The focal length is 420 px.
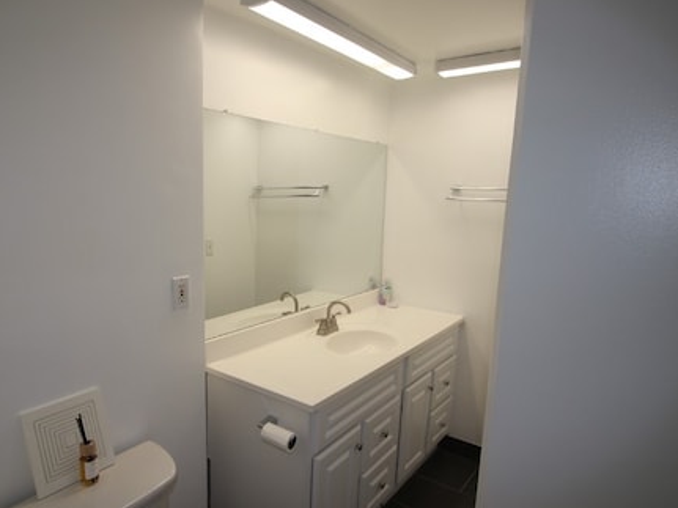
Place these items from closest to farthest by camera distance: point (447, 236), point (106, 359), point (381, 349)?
point (106, 359) → point (381, 349) → point (447, 236)

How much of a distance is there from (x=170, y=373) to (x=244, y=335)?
47cm

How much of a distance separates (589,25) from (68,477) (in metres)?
1.65

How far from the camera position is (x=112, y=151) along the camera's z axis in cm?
128

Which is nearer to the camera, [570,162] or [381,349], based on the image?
[570,162]

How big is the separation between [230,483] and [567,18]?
183 cm

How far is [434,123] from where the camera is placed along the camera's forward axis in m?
2.78

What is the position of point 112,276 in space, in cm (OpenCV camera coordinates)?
(-74, 7, 130)

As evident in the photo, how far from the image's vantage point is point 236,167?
80.5 inches

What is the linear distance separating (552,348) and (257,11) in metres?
1.57

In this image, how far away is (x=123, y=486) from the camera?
1.18m

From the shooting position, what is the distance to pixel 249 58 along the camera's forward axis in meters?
1.91

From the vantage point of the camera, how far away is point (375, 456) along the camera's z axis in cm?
196

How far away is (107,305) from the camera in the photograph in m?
1.29

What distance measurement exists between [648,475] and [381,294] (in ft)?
7.21

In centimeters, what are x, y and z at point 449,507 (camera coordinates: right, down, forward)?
(57, 135, 227)

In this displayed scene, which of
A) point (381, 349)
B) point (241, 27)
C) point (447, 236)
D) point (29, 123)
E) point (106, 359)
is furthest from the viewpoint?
point (447, 236)

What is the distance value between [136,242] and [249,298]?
888mm

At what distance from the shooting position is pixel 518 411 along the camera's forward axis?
851 millimetres

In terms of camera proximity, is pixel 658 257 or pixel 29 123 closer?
pixel 658 257

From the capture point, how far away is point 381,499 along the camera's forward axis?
2.05 meters

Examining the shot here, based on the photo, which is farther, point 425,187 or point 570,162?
point 425,187

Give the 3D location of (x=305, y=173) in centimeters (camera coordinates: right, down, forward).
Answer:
(-21, -46, 247)
